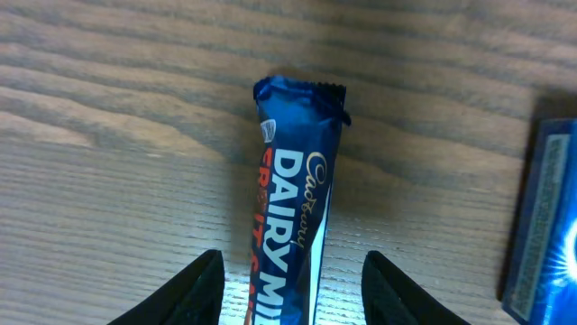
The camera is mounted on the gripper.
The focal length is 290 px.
> pointing line of jaws within 2 cm of the blue packet at [303, 116]
Write 1 for yes and 0 for no.
0
> The blue packet at [303, 116]: still ahead of the fingertips after they advance 4 cm in the direction they face? Write 1 for yes and 0 for no.
0
